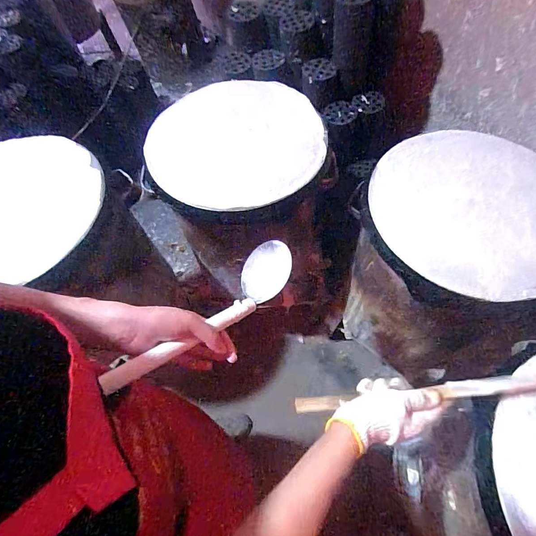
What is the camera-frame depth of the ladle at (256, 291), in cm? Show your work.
Edge pixels: (108, 395), (289, 248)
Real size across the view ≈ 29.7 cm
Apparent size = √((289 − 108)² + (395 − 248)²) = 233 px
Focal length ≈ 350 px
Distance = focal length × real size ÷ apparent size = 350 × 29.7 ÷ 233 = 44.6 cm
